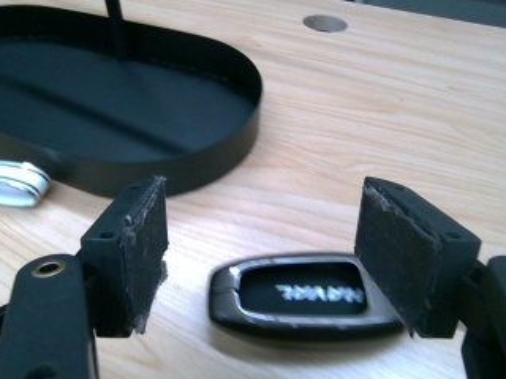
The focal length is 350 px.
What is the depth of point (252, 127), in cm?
21.1
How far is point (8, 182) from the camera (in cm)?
17.7
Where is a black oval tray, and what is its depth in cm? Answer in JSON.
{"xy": [22, 86], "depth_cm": 27.1}
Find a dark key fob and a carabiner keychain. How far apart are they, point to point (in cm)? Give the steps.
Dark key fob: at (305, 296), depth ≈ 14.4 cm
Carabiner keychain: at (5, 183), depth ≈ 17.7 cm
Gap in the image plane ≈ 15.6 cm
Depth gap = 17.7 - 14.4 = 3.3 cm
Straight-line distance = √(gap in the image plane² + depth gap²) = √(15.6² + 3.3²) = 15.9 cm
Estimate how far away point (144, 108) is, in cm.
25.4
